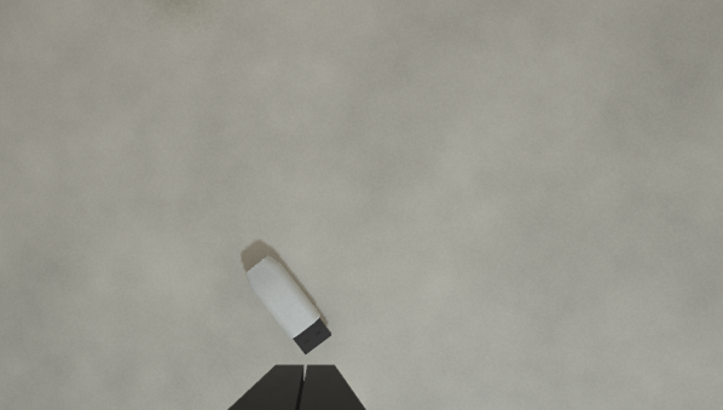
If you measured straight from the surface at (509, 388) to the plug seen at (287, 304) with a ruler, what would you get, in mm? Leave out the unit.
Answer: 101
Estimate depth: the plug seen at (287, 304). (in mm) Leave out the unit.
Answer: 226
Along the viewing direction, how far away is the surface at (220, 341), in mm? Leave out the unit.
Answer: 234
